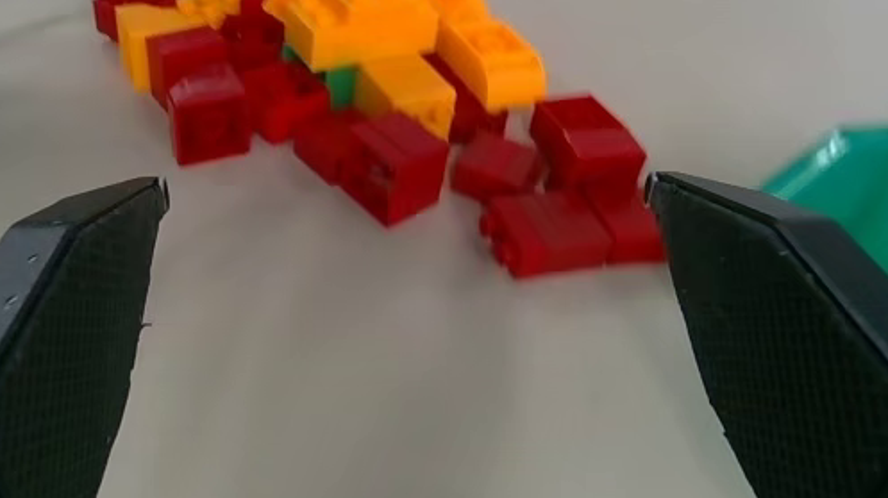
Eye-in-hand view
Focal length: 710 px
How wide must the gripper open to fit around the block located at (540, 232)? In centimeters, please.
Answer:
I'd estimate 4.3 cm.
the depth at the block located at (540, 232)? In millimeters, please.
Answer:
Looks like 259 mm.
